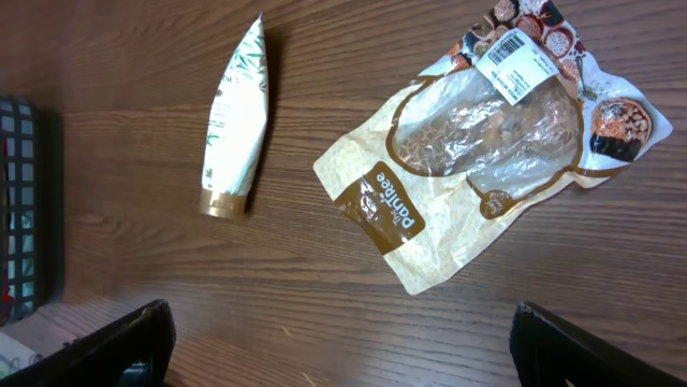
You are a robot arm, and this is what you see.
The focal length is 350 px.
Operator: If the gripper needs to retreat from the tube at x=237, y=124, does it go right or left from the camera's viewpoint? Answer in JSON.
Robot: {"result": "right"}
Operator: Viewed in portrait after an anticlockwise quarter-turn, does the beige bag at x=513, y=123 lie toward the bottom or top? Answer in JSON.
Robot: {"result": "top"}
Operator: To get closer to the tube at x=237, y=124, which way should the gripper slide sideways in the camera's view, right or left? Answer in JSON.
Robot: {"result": "left"}
